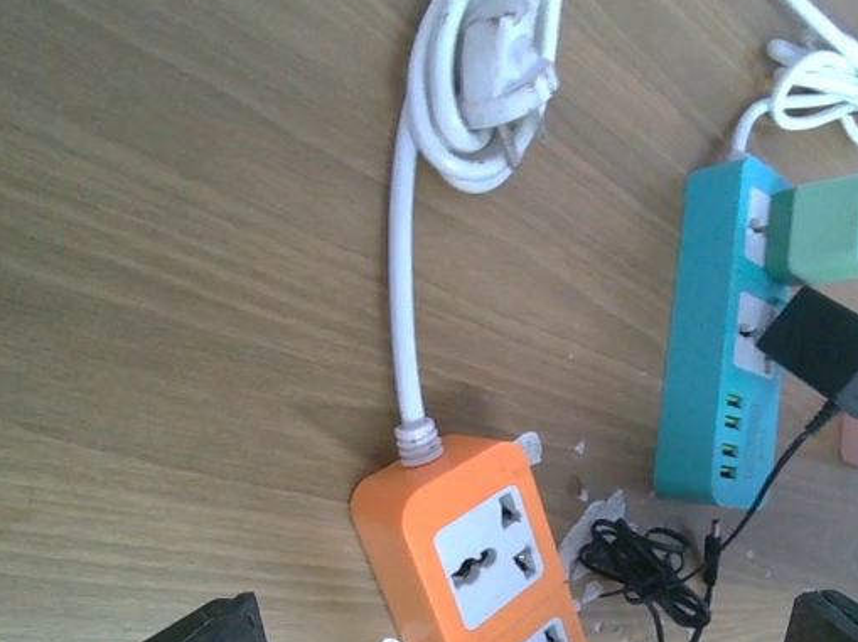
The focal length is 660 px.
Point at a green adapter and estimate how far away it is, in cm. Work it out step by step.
Pixel: (828, 231)
Endpoints: (829, 181), (829, 282)
Size in the image = 282 − 181 = 101 px
Physical size ≈ 4.3 cm
Distance = focal length × physical size / size in the image = 660 × 4.3 / 101 = 28.1 cm
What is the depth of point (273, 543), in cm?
19.1
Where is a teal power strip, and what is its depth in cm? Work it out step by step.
Pixel: (722, 386)
Endpoints: (710, 503), (747, 159)
Size in the image = √((747 − 710)² + (503 − 159)²) = 346 px
Physical size ≈ 15.3 cm
Distance = focal length × physical size / size in the image = 660 × 15.3 / 346 = 29.2 cm
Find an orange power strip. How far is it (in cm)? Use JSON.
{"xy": [452, 529], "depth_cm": 19.3}
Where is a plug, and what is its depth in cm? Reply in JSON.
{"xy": [823, 341], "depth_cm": 27.2}
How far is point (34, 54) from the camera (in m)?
0.154
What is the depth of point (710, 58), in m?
0.329
